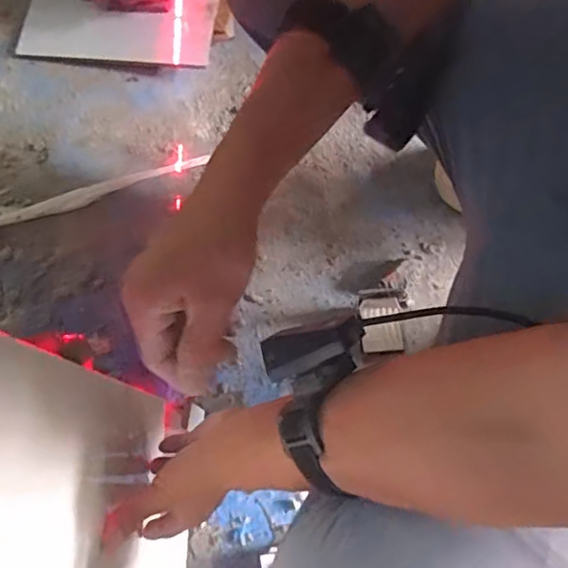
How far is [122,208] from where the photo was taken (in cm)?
72.5

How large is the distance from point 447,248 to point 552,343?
1.676 ft

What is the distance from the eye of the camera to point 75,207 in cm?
71.3

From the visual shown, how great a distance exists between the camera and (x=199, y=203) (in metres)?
0.33

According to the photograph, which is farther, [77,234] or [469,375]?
[77,234]

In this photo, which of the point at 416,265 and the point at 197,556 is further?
the point at 416,265

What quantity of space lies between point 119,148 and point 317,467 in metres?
0.56

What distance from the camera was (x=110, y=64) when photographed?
0.79 metres

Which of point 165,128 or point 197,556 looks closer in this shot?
point 197,556

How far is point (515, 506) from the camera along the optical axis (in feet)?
0.90

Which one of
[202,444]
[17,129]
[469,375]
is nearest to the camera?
[469,375]

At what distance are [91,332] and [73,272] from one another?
8.0 cm

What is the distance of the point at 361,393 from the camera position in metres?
0.35

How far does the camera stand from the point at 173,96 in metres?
0.81

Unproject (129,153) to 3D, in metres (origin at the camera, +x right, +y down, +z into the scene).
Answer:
(-0.218, -0.184, 0.777)

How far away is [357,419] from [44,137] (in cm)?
61.7

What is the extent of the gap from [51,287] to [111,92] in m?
0.29

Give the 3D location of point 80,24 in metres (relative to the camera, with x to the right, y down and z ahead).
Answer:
(-0.296, -0.376, 0.783)

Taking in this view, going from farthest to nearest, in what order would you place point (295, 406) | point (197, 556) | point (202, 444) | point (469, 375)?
point (197, 556) → point (202, 444) → point (295, 406) → point (469, 375)

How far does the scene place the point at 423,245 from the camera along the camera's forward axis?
77.1cm

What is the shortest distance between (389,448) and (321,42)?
237 millimetres

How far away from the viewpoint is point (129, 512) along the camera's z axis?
0.47 metres

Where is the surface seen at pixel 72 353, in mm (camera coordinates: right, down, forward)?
(-146, 47, 392)
